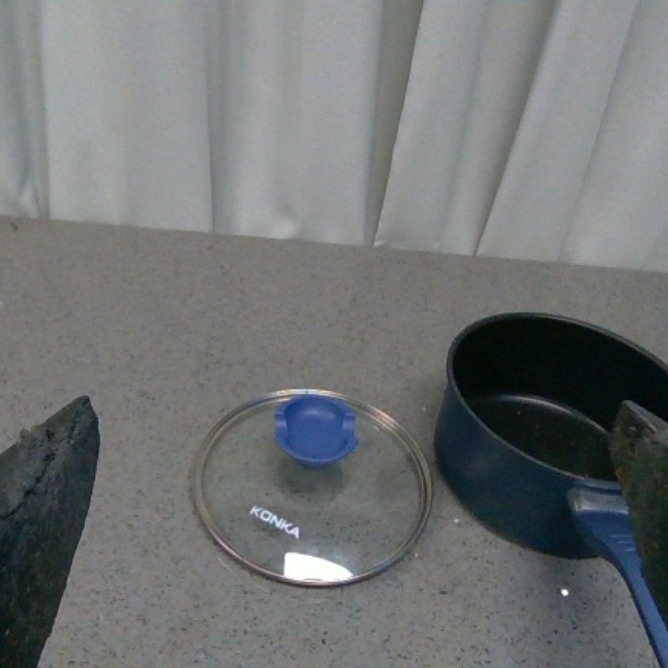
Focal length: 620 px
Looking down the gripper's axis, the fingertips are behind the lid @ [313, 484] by 24 cm.
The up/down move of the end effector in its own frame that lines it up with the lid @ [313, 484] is 26 cm down.
